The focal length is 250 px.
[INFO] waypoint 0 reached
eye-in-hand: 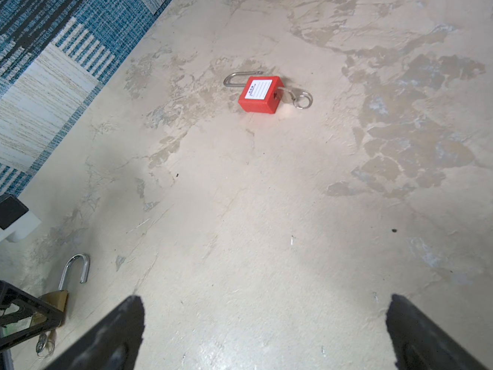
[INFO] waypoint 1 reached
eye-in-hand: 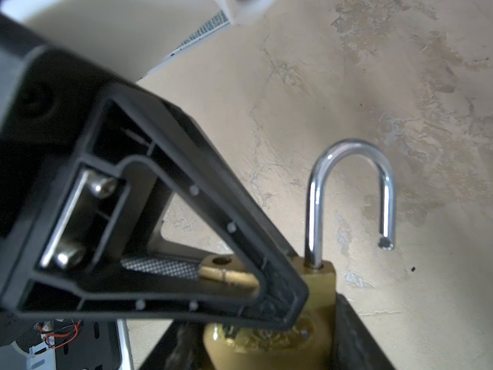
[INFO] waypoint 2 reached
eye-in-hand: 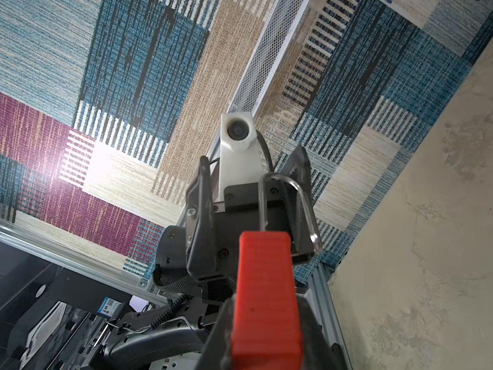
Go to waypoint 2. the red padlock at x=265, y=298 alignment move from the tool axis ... 0.1 cm to the right, then 1.8 cm up
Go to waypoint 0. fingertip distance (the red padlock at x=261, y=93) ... 24.4 cm
